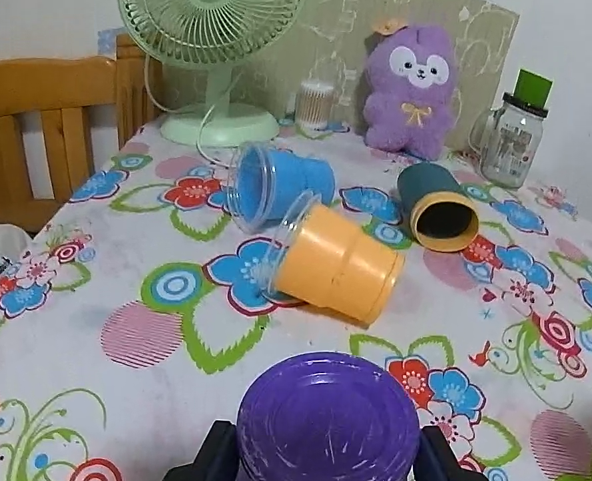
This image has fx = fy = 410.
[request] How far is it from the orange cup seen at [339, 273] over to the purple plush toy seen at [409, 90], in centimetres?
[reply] 41.1
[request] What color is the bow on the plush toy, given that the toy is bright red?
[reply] The plush toy is purple, not red, and its bow is yellow.
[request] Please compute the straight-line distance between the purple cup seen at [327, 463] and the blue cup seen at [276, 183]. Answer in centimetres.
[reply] 26.4
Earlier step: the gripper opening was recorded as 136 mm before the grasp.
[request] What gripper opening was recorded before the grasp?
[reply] The recorded gripper opening was 136 mm.
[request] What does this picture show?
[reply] A table with a floral cloth holds several colorful cups, a fan, a plush toy and a glass jar, with a purple object at the gripper in the foreground.
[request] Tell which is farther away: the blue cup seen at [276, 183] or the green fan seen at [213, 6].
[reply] green fan
